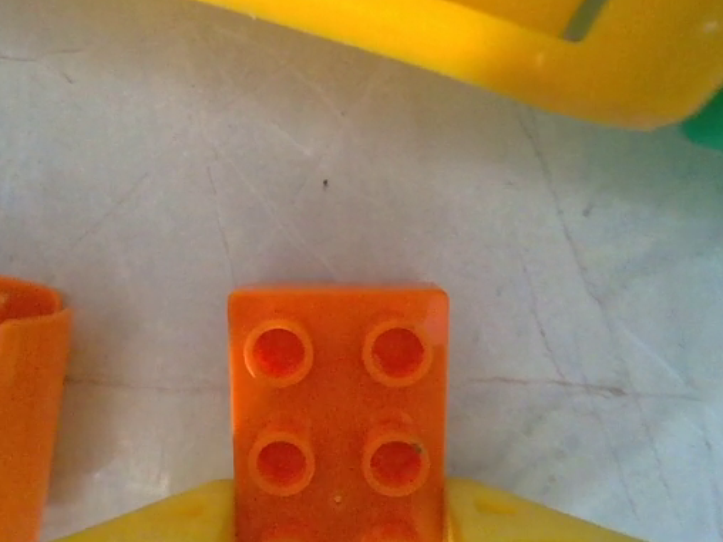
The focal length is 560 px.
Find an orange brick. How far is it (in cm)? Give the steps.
Location: (338, 367)
Opposite edges: (235, 462), (443, 462)
Span in pixels = 443 − 235 = 208 px
True span ≈ 3.0 cm
Distance from the camera = focal length × true span ÷ span in pixels = 560 × 3.0 ÷ 208 = 8.1 cm
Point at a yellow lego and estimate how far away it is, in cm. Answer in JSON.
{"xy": [628, 40], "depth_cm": 5.2}
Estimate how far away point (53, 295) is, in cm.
9.2
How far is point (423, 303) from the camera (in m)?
0.08
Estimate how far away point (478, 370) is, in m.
0.10
